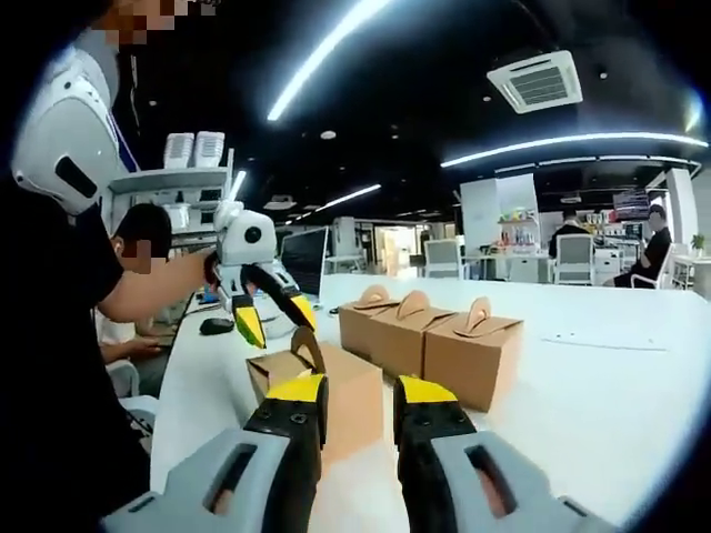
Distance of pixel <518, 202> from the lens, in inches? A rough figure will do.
125 in
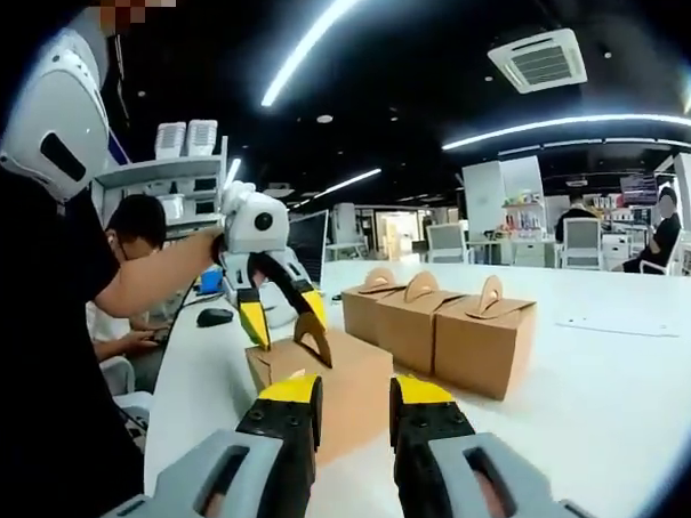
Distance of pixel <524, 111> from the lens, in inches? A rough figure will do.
83 in
